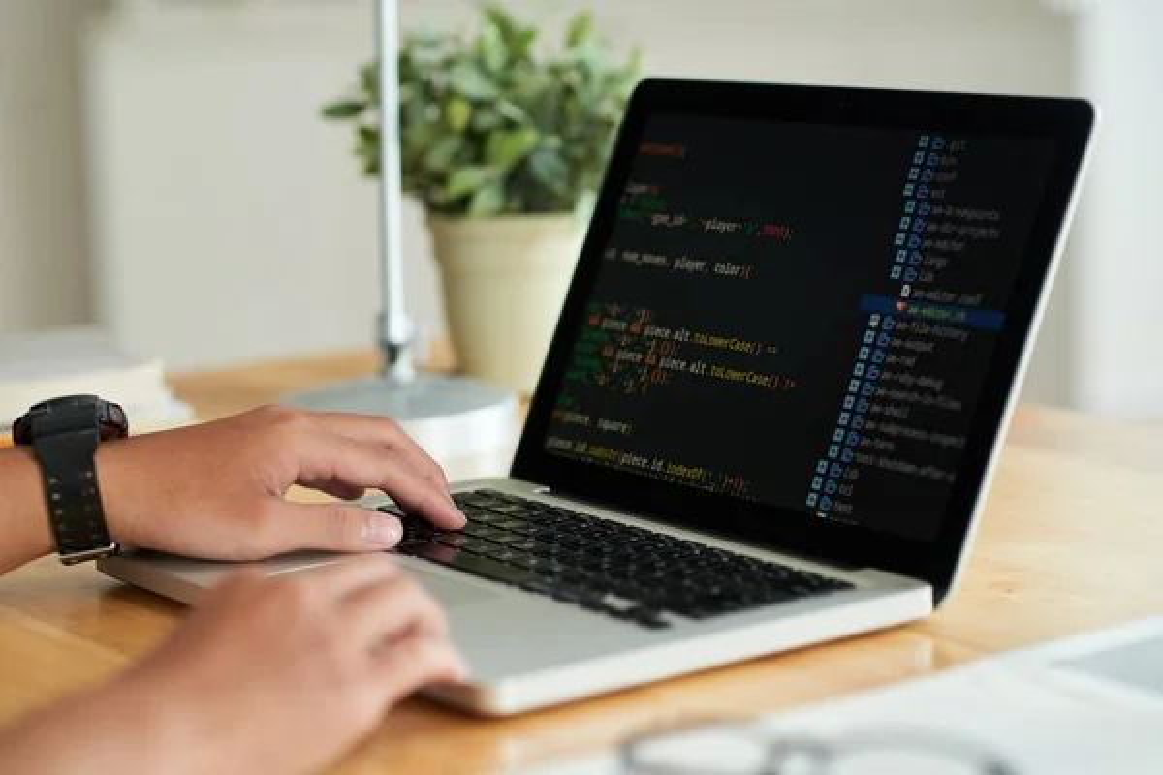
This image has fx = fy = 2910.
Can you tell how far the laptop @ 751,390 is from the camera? Roughly 134.9 centimetres
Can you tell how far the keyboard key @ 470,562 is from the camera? Roughly 127.1 centimetres
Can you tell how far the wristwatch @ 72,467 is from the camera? Roughly 133.4 centimetres
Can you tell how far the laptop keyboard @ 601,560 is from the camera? Roughly 125.9 centimetres
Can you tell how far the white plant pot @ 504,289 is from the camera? Roughly 183.4 centimetres
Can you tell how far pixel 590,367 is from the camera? Roughly 144.3 centimetres
